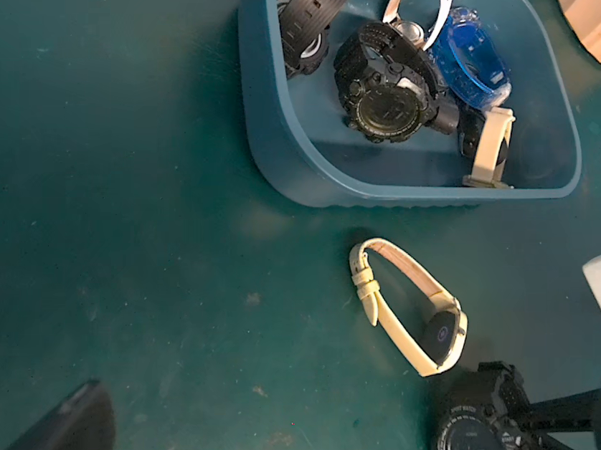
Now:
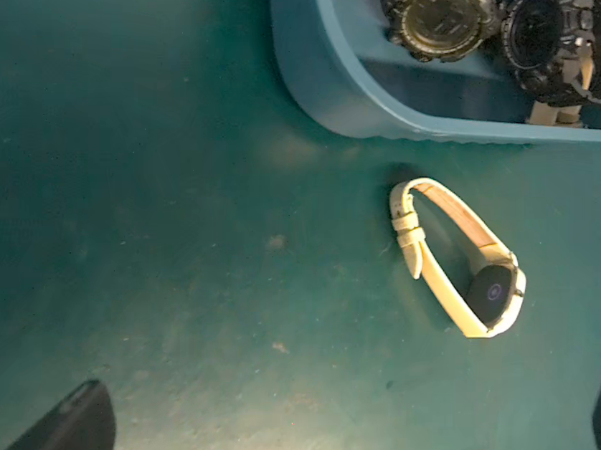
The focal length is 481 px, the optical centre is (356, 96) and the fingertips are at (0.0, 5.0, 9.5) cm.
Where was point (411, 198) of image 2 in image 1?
[366, 255]
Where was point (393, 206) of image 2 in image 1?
[352, 264]
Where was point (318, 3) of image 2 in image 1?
[281, 103]
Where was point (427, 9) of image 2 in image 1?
[375, 101]
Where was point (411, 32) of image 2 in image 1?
[364, 119]
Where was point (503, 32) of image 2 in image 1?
[437, 116]
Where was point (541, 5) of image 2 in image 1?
[464, 91]
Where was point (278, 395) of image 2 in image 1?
[258, 435]
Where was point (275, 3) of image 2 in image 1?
[247, 103]
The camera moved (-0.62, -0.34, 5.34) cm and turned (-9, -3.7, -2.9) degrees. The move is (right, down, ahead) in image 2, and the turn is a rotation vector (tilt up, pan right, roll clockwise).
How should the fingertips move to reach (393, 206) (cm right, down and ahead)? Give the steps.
In image 1: (352, 264)
Lens distortion: small, but non-square pixels can throw off triangulation
Estimated depth: about 22.9 cm
Right of the camera: about 1.7 cm
Down from the camera: about 4.9 cm
Offset = (right, down, depth) - fingertips = (1.7, 4.9, 22.9) - (0.0, 5.0, 9.5) = (1.7, -0.1, 13.4) cm
If I closed now, would that point be between the fingertips? no
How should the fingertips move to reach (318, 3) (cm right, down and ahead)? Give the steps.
In image 1: (281, 103)
Lens distortion: small, but non-square pixels can throw off triangulation
Estimated depth: about 15.7 cm
Right of the camera: about -1.2 cm
Down from the camera: about -2.8 cm
Offset = (right, down, depth) - fingertips = (-1.2, -2.8, 15.7) - (0.0, 5.0, 9.5) = (-1.2, -7.8, 6.2) cm
If I closed now, would that point be between the fingertips? no
